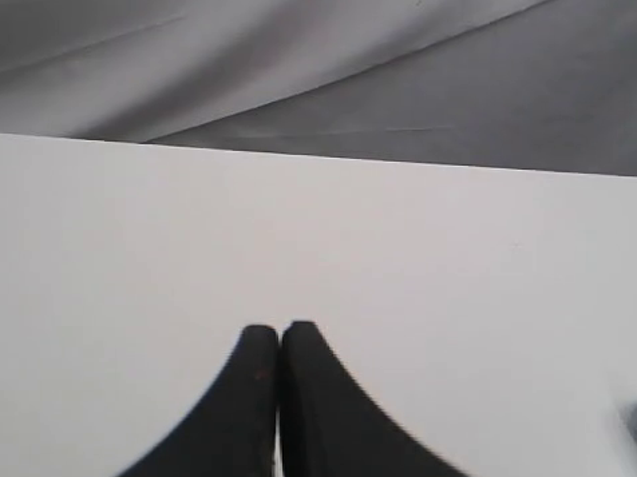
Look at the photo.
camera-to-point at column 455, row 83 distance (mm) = 1096
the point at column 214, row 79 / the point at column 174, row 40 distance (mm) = 88
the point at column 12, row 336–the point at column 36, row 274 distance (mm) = 68
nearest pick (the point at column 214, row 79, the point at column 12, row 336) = point at column 12, row 336
